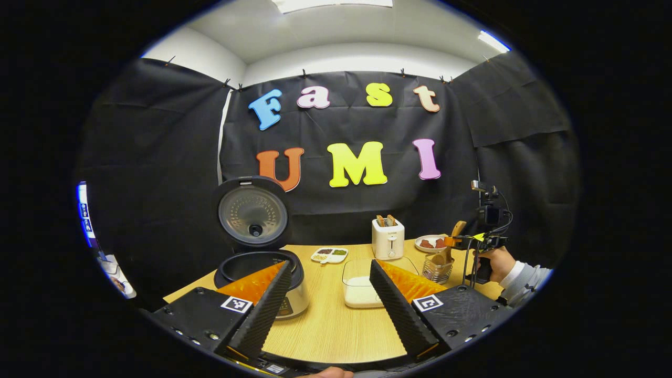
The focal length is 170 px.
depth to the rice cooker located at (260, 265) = 41 centimetres
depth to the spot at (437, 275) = 36 centimetres
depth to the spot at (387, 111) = 91 centimetres
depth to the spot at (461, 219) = 79 centimetres
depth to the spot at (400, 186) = 92 centimetres
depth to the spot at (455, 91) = 80 centimetres
